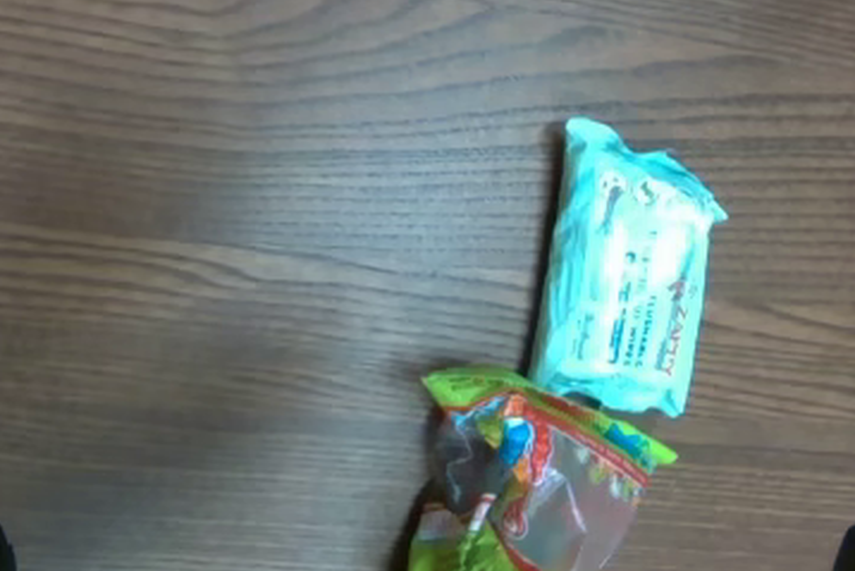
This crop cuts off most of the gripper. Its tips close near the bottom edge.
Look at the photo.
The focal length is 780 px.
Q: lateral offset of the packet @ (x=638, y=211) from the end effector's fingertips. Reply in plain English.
Lining my fingers up with the packet @ (x=638, y=211) takes a sideways move of 10 cm right.
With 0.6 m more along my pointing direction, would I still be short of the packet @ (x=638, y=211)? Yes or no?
no
